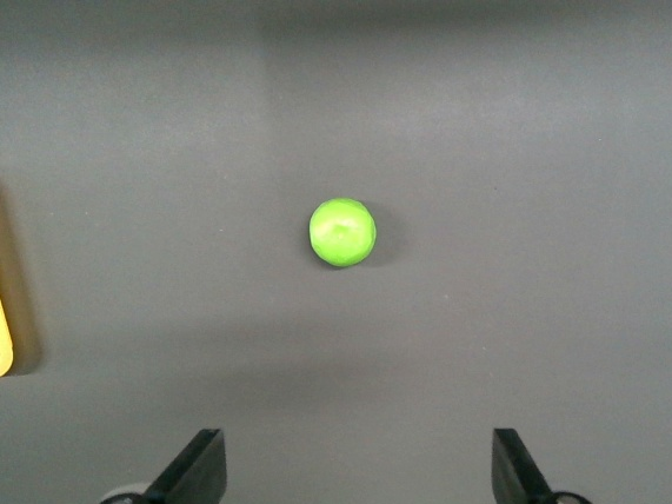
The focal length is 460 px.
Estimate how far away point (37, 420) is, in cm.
61.6
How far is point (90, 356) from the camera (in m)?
0.596
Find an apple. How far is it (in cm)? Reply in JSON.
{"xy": [343, 232], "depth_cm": 49.0}
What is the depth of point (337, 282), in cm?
57.5
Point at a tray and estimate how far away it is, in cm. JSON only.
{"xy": [4, 336], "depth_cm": 56.4}
